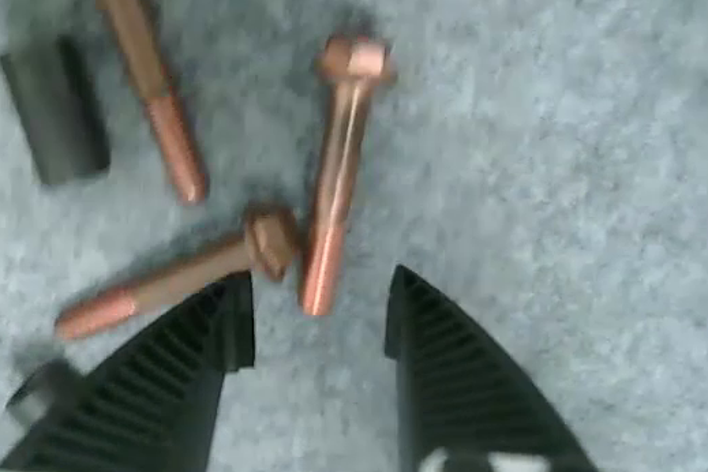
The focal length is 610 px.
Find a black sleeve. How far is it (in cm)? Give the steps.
Location: (55, 108)
Edge pixels: (33, 40), (82, 177)
Apparent size = √((82 − 33)² + (177 − 40)²) = 145 px
Actual size ≈ 3.3 cm
Depth = focal length × actual size / apparent size = 610 × 3.3 / 145 = 13.9 cm
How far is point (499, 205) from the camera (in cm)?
16.4
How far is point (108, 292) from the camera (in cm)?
17.2
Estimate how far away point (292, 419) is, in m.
0.188
